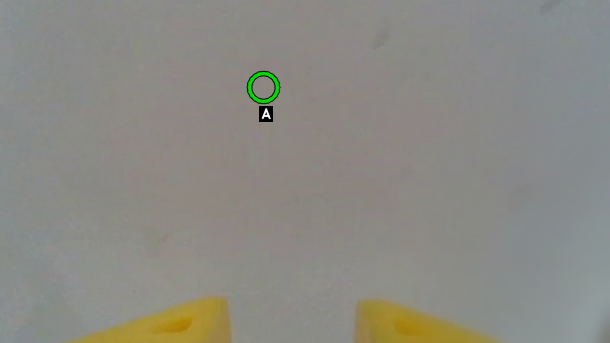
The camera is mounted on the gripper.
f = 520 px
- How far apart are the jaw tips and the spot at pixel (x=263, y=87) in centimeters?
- 5 centimeters
